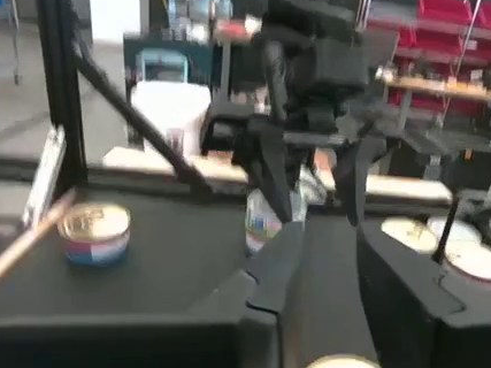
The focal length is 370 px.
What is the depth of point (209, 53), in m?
3.44
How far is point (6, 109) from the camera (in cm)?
299.9
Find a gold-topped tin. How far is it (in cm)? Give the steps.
Location: (96, 222)
Endpoints: (60, 223), (129, 223)
Apparent size = 129 - 60 = 69 px
True size ~ 8.5 cm
Depth = focal length * true size / apparent size = 370 * 8.5 / 69 = 45.6 cm
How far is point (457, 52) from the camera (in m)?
3.67
